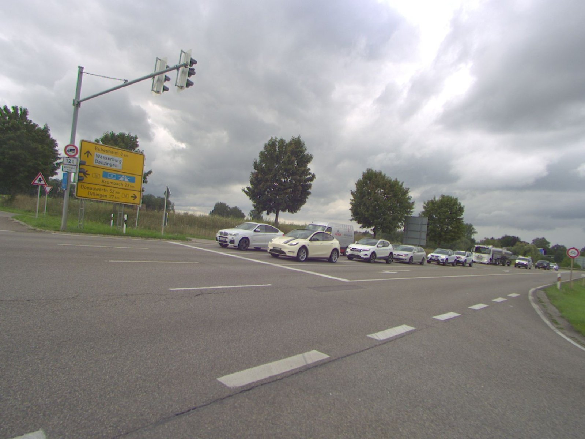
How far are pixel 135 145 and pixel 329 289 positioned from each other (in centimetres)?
3132

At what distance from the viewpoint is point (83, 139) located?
697 inches

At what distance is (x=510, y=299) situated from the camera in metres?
13.4

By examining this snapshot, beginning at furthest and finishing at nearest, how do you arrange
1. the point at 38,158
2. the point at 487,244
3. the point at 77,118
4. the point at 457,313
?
the point at 487,244
the point at 38,158
the point at 77,118
the point at 457,313

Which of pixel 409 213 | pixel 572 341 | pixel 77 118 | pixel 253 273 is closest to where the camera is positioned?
pixel 572 341

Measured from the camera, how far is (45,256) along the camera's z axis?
29.1 feet

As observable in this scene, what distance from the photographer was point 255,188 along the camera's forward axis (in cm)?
3830

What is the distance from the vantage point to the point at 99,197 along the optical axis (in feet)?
60.2

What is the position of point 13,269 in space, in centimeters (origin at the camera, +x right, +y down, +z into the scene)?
(-548, 95, 683)

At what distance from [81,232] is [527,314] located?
1785 cm

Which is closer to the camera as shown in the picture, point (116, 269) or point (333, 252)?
point (116, 269)

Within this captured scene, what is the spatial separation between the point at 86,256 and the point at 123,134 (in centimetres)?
2903

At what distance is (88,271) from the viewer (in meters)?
7.62

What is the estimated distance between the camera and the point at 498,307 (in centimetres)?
1113

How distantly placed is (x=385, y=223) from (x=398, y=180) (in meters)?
6.25

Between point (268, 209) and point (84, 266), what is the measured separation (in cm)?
3041

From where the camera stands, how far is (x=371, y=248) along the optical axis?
23.6m

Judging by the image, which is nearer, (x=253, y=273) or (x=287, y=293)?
(x=287, y=293)

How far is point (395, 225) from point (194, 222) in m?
27.4

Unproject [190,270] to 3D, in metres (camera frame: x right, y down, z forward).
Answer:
(-2.84, 1.35, 9.89)

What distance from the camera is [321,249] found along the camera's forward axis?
18.8 m

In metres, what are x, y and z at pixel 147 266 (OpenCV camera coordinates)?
(-3.83, 1.21, 9.36)

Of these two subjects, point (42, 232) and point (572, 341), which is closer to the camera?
point (572, 341)
